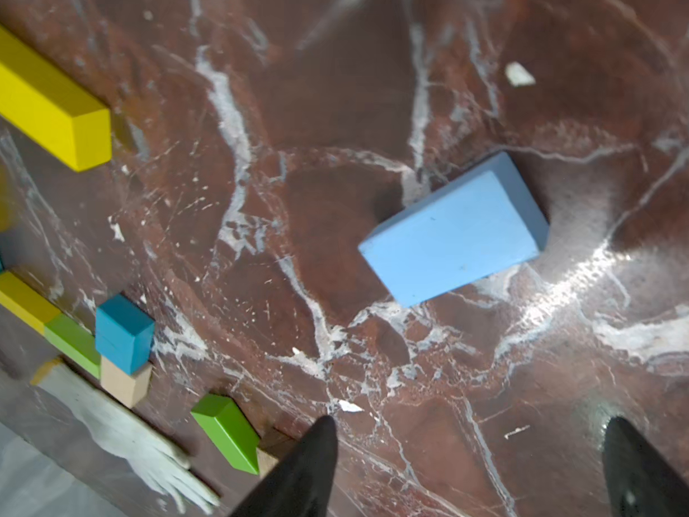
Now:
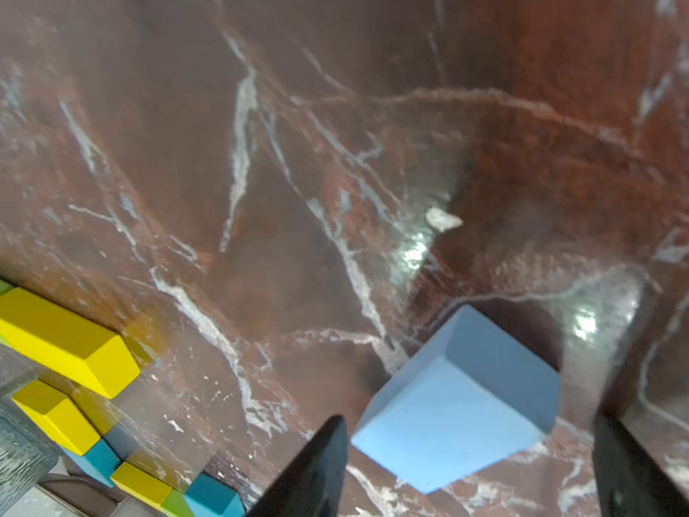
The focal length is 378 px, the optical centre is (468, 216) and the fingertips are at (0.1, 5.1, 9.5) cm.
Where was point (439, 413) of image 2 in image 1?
[461, 223]
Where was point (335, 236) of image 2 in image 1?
[421, 64]
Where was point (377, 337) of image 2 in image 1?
[410, 167]
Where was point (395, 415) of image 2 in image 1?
[419, 221]
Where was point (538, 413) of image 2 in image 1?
[536, 236]
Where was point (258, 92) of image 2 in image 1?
out of view
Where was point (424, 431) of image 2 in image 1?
[438, 239]
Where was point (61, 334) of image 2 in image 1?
[48, 84]
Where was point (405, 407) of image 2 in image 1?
[431, 215]
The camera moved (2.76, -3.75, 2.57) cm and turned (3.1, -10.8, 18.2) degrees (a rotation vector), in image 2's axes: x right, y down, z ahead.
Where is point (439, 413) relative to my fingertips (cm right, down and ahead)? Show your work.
In image 1: (461, 223)
Lens distortion: small
With the camera's turn undone = (461, 223) rotated by (-3.1, 10.8, -18.2) degrees = (538, 234)
Shift in y = 234 - 413 = -179 px
Pixels from centre = 234 - 216 = 18 px
Depth = (focal length * move down - pixels from centre * move ahead) / shift = (378 * (-3.75) - 18 * 2.57) / (-179) = (-1417.5 - 46.26) / (-179) = -1463.76 / (-179) = 8.2 cm
Right of the camera ~ -0.6 cm
Down from the camera ~ 4.0 cm
Offset = (right, down, depth) - fingertips = (-0.6, 4.0, 8.2) - (0.1, 5.1, 9.5) = (-0.7, -1.1, -1.3) cm
Would the fingertips close on that exact spot? maybe
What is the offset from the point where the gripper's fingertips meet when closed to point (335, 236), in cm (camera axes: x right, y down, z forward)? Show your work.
In image 1: (421, 64)
Lens distortion: small, but non-square pixels can throw off triangulation
Depth by eye ~ 9.1 cm
Right of the camera = (x - centre x) * depth / focal length = (335 - 468) * 9.1 / 378 = -3.2 cm
Down from the camera = (y - centre y) * depth / focal length = (236 - 216) * 9.1 / 378 = 0.5 cm
Offset = (right, down, depth) - fingertips = (-3.2, 0.5, 9.1) - (0.1, 5.1, 9.5) = (-3.3, -4.6, -0.4) cm
Would the fingertips close on that exact spot? no
